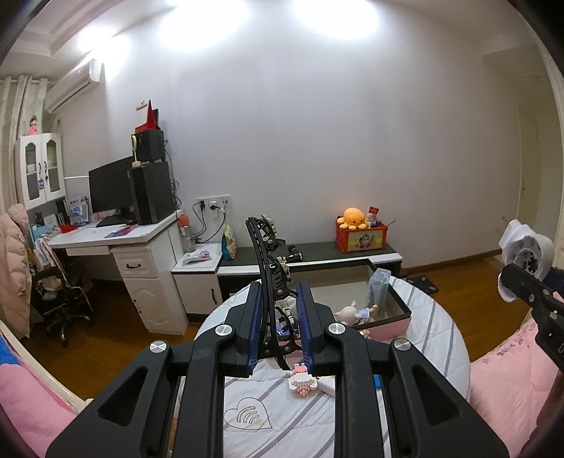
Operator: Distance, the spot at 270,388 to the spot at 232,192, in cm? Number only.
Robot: 130.7
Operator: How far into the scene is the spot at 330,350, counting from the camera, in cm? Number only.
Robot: 6.8
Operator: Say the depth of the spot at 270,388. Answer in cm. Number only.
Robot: 27.6
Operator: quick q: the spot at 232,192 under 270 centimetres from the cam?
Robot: yes
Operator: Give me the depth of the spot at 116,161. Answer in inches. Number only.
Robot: 46.6
